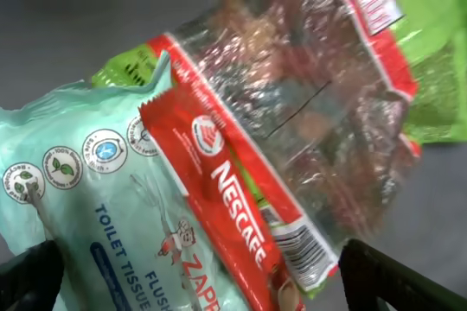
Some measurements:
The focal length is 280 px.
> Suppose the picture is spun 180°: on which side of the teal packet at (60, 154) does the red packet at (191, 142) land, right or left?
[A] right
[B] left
[B] left
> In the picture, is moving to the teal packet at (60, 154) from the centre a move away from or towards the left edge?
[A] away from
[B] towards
[B] towards
